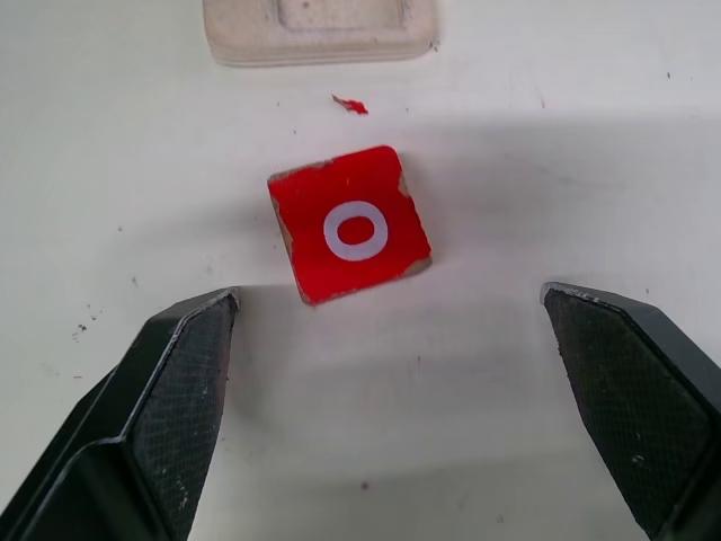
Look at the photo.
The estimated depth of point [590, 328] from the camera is 83 millimetres.
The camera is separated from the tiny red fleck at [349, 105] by 113 millimetres.
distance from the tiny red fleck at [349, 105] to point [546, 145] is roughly 53 millimetres
